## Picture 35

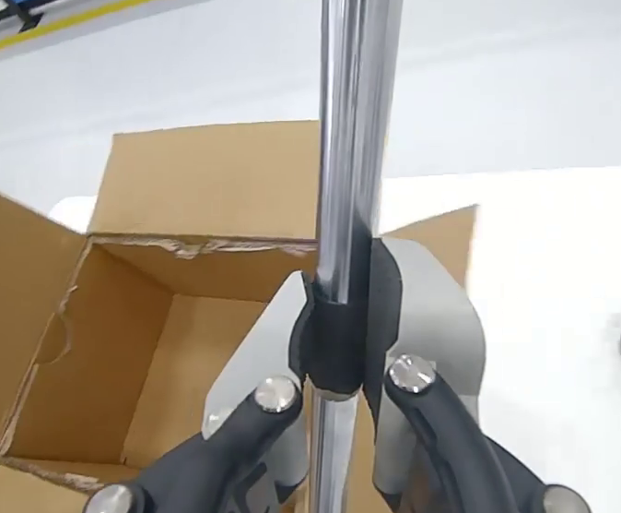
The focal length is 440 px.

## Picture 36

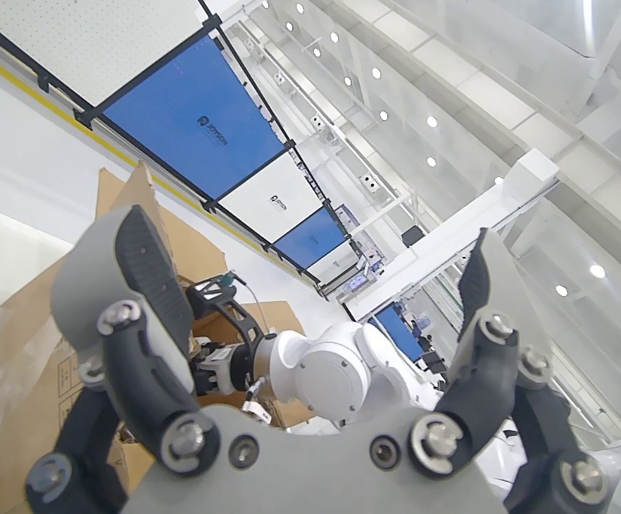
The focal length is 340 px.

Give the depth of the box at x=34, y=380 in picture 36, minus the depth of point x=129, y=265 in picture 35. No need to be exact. -0.18 m
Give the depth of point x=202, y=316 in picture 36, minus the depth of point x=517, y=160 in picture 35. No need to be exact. -0.80 m
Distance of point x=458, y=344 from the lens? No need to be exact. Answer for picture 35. 0.09 m
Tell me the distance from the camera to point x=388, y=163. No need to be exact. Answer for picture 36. 8.22 m
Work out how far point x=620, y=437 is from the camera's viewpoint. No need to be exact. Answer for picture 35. 0.38 m
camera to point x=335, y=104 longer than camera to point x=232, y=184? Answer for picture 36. yep
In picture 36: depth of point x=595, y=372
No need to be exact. 6.98 m
